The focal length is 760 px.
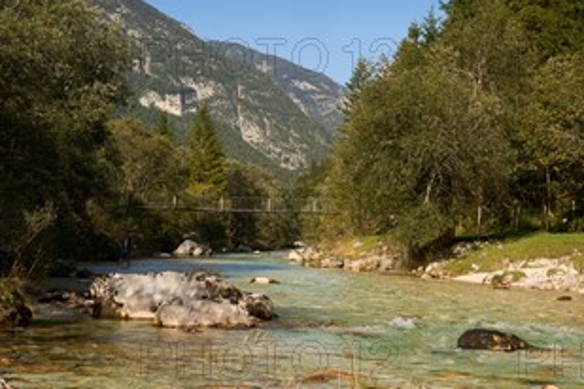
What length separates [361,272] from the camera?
51625 millimetres

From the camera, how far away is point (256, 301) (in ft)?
82.8

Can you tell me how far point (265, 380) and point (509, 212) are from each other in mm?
48370

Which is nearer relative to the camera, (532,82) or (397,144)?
(397,144)

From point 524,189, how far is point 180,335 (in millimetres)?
42724

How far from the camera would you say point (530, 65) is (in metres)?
61.6

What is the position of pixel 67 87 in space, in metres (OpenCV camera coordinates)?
(-10.88, -5.11, 37.89)

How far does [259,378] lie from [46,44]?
24039 mm

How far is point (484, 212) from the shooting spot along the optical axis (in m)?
60.2

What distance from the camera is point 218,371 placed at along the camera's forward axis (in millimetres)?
15647

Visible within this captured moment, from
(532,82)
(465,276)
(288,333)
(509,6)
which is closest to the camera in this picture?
(288,333)

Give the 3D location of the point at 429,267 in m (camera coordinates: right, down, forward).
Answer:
(8.72, 4.61, 47.28)

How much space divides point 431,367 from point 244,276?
103 feet

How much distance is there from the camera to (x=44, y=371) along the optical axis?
50.1 ft

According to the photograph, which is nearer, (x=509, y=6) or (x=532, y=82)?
(x=532, y=82)

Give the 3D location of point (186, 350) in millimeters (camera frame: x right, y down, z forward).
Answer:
(-2593, 3836, 18460)

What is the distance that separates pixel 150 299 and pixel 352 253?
37.3 meters

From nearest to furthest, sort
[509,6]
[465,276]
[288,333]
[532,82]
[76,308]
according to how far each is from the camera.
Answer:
[288,333] → [76,308] → [465,276] → [532,82] → [509,6]

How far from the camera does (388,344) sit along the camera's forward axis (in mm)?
19757

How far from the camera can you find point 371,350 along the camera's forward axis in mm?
18828

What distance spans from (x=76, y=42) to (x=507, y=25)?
1459 inches

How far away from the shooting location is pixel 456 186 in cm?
4919

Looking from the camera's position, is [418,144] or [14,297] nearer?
[14,297]
